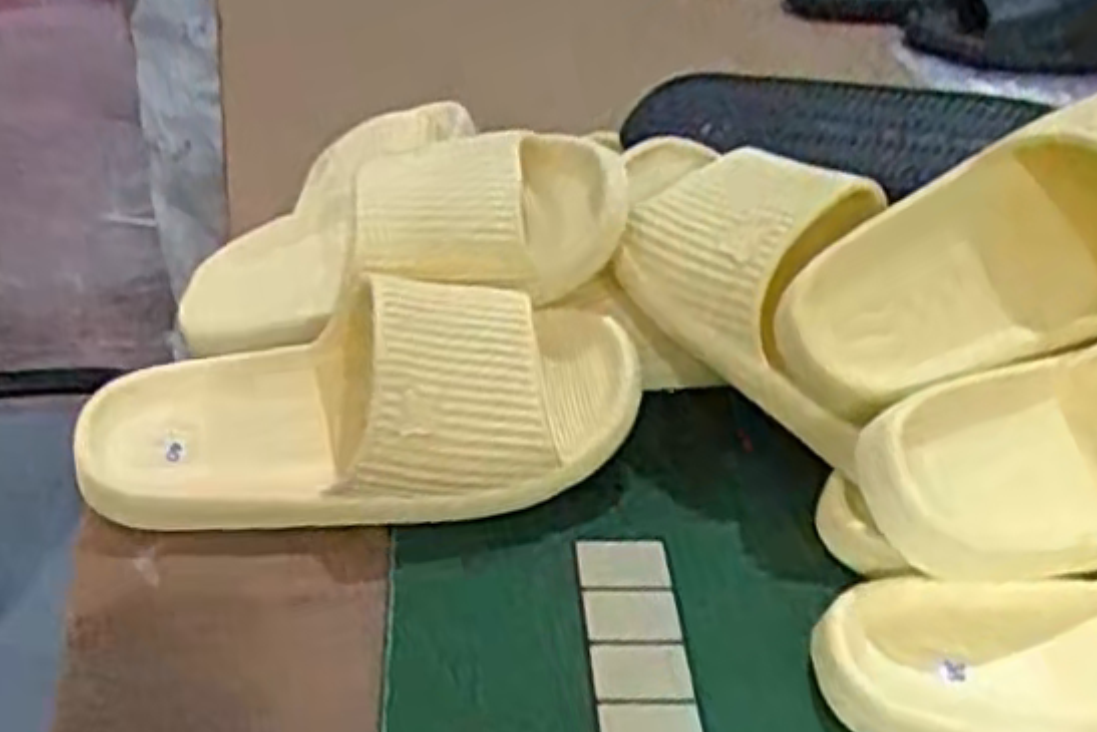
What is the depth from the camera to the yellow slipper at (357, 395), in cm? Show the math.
Edge pixels: (82, 409), (643, 392)
Real span across the view ≈ 26.1 cm
Span in pixels = √((643 − 82)² + (409 − 392)²) = 561 px
Focal length ≈ 1220 px
Distance from the camera = focal length × real span ÷ span in pixels = 1220 × 26.1 ÷ 561 = 56.8 cm
